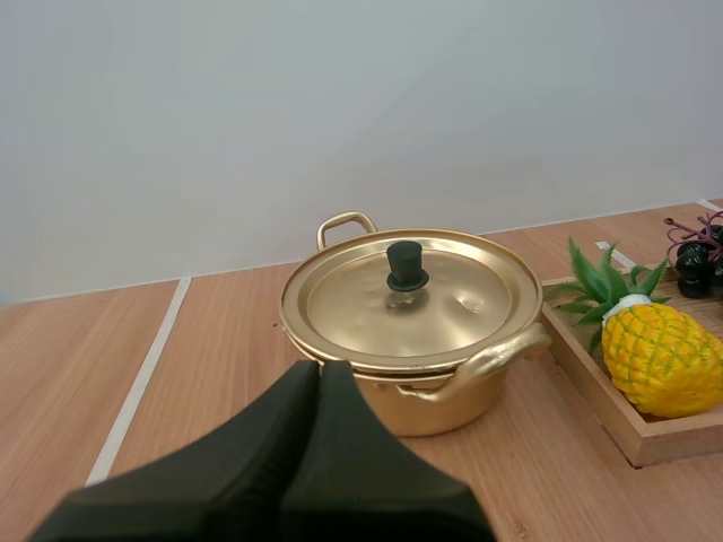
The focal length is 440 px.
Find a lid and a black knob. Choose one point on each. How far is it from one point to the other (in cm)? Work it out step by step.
Lid: pixel (408, 302), depth ≈ 27.3 cm
Black knob: pixel (408, 277), depth ≈ 28.2 cm
Difference across the image ≈ 1.5 cm
Depth difference = 28.2 − 27.3 = 0.9 cm
Straight-line distance = √(difference across the image² + depth difference²) = √(1.5² + 0.9²) = 1.7 cm
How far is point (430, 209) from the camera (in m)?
0.49
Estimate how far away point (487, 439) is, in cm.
26.9
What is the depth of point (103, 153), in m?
0.42
